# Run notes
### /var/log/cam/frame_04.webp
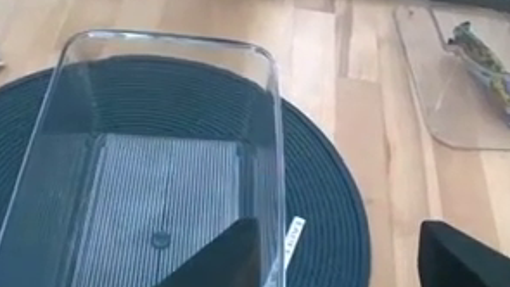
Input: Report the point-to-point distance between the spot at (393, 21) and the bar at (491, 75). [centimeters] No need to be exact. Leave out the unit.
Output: 21
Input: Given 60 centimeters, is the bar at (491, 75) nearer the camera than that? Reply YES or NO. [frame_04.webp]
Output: YES.
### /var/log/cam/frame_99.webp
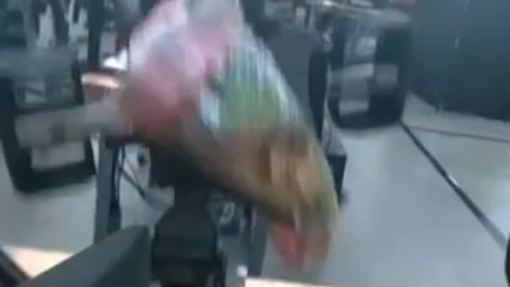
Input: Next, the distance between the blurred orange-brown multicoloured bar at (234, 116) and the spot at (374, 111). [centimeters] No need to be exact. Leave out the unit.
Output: 10
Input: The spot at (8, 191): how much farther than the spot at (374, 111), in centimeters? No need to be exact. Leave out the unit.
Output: 261
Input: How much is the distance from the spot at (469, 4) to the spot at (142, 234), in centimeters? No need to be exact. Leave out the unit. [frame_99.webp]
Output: 562
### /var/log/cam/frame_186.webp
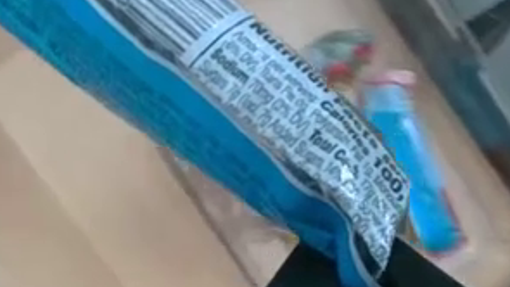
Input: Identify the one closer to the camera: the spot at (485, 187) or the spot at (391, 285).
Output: spot at (391, 285)
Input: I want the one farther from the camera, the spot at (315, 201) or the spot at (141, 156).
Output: spot at (141, 156)
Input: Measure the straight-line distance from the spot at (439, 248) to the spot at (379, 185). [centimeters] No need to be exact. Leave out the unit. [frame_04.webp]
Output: 41
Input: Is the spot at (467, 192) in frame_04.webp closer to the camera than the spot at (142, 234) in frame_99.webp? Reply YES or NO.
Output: NO.
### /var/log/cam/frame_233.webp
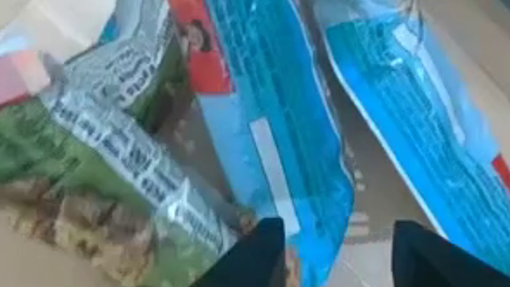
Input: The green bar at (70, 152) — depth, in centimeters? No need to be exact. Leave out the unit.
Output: 14
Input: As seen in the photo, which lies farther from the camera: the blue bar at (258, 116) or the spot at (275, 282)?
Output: blue bar at (258, 116)
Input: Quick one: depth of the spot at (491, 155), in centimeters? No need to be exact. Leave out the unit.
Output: 17
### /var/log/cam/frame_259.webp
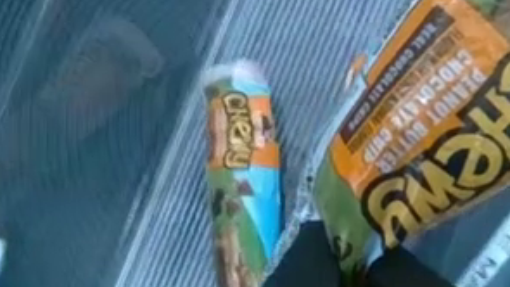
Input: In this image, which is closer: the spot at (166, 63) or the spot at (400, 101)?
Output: spot at (400, 101)
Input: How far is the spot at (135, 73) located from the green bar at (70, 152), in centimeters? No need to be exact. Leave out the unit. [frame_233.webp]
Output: 3
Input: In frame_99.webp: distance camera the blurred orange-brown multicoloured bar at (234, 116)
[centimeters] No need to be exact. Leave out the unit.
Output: 21
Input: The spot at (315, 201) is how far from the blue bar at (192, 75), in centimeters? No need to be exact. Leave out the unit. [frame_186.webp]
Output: 3
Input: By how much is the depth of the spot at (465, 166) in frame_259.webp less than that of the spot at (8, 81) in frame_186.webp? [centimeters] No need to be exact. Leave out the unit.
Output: 27
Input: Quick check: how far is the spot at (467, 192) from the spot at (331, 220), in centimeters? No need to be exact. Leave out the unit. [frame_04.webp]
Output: 14
